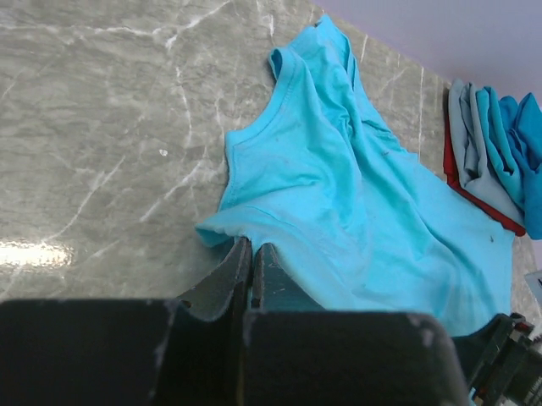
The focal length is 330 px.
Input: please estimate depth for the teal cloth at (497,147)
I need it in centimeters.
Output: approx. 52.9 centimeters
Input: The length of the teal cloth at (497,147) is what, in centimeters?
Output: approx. 20.8 centimeters
